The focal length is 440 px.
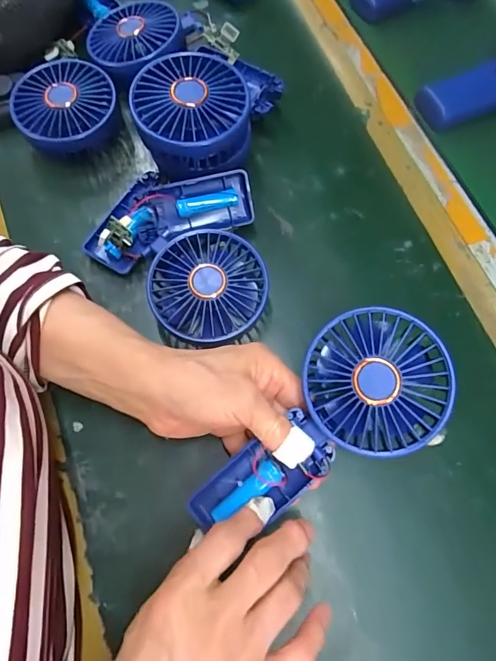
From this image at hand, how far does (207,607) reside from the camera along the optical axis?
0.774ft

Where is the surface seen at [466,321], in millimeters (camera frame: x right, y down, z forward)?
(177, -8, 354)

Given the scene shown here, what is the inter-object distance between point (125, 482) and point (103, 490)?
1.6 cm

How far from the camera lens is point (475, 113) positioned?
1.364 feet

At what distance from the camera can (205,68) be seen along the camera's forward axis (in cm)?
31.5

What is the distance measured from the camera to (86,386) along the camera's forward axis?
0.923ft

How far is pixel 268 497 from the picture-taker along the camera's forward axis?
285 mm

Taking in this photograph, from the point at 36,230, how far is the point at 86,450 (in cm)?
19.5

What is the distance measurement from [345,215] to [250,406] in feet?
0.690

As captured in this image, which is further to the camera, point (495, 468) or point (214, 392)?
point (495, 468)

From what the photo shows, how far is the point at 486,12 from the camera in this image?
1.642 feet

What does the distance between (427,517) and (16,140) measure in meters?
0.468

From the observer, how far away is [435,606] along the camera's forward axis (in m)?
0.305

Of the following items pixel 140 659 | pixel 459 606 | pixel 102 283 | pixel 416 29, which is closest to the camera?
pixel 140 659

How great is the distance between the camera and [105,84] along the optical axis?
373 mm

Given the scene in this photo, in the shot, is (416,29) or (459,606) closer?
(459,606)

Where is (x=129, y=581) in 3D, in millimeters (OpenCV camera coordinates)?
(-78, 164, 310)

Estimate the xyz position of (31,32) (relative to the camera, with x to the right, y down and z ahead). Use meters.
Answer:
(-0.201, -0.278, 0.392)

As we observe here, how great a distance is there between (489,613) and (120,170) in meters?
0.444

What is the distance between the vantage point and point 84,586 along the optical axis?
30.6cm

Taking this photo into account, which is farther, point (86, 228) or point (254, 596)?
point (86, 228)

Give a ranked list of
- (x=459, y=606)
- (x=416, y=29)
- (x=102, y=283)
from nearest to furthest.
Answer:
(x=459, y=606)
(x=102, y=283)
(x=416, y=29)

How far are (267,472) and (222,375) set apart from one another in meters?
0.073
